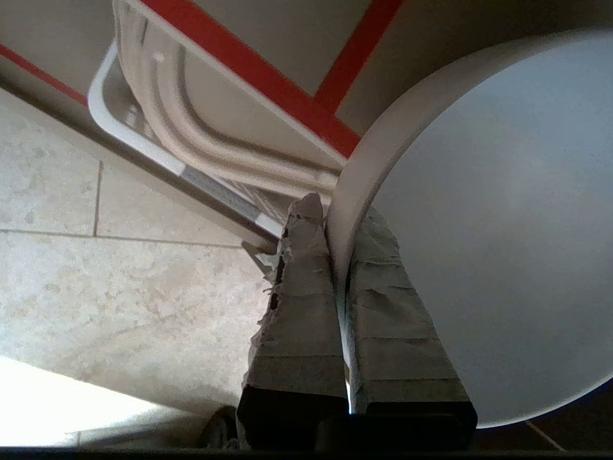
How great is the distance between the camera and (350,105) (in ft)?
0.487

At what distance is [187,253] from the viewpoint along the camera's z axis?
2.105 ft

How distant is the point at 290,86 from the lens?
5.37 inches

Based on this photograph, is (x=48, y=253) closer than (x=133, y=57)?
No

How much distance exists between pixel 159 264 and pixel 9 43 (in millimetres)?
334

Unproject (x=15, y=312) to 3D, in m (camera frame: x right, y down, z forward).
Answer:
(-0.411, 0.116, 0.568)

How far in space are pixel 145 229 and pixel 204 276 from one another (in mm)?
120

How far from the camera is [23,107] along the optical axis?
0.410 m

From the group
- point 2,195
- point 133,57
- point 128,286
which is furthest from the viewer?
point 128,286

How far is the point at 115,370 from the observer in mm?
650

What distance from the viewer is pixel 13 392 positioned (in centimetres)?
59.8

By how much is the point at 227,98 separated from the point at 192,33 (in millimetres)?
101

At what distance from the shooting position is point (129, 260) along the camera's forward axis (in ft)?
2.001

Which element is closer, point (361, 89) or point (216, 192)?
point (361, 89)

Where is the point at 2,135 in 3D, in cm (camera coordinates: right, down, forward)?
(-37.9, -11.8, 50.3)

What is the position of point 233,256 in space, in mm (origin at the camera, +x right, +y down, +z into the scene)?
(-120, 43, 672)

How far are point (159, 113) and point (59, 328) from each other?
520 mm

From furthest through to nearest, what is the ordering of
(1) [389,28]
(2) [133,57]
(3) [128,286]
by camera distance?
(3) [128,286] > (2) [133,57] > (1) [389,28]

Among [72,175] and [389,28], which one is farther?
[72,175]

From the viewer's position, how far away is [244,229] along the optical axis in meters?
0.546

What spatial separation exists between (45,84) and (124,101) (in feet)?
0.659

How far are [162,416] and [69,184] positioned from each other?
42.3cm

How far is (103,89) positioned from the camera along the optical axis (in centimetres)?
29.8
